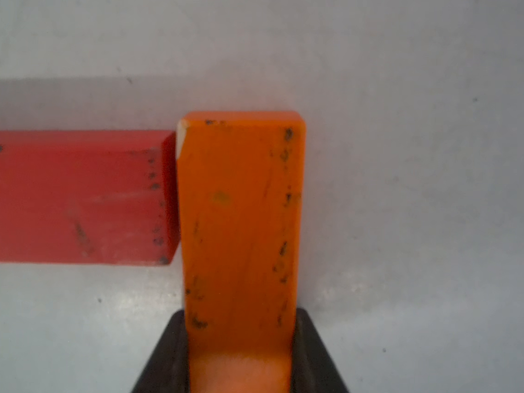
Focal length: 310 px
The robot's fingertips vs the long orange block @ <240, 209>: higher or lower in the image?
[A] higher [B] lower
B
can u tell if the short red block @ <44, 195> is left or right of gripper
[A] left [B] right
A
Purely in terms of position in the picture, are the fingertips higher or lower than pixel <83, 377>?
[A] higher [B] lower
A
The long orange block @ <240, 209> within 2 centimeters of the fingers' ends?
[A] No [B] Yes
A
